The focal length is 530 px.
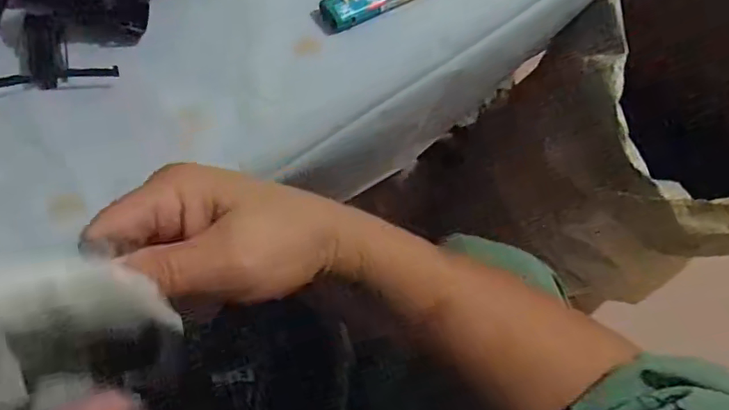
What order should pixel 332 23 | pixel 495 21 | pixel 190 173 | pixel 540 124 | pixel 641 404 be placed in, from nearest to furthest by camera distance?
pixel 190 173 < pixel 641 404 < pixel 332 23 < pixel 495 21 < pixel 540 124

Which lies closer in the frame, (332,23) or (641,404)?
(641,404)

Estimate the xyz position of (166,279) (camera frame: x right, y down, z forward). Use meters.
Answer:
(-0.074, 0.028, 0.191)

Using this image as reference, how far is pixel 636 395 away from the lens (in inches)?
11.04

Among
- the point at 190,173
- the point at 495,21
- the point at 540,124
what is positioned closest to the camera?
the point at 190,173

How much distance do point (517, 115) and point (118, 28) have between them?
1.099ft

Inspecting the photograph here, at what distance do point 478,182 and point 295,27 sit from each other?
0.879ft

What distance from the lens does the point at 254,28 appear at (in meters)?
0.322

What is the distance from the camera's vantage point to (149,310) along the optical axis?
158mm

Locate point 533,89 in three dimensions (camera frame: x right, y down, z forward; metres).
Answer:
(0.135, -0.098, 0.473)

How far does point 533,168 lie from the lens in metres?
0.484

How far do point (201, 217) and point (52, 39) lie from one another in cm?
18.1

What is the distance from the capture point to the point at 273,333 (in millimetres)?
517

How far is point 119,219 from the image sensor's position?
0.645 feet

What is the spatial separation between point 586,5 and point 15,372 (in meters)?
0.446

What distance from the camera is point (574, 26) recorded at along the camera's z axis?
0.447m

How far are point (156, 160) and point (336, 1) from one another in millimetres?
152

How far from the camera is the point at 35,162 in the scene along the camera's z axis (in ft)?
0.866

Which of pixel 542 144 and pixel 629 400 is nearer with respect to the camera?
pixel 629 400

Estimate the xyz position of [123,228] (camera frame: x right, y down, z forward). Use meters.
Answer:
(-0.095, 0.010, 0.197)

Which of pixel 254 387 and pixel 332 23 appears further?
pixel 254 387

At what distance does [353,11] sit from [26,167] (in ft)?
0.699

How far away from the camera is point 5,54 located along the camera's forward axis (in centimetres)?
28.7
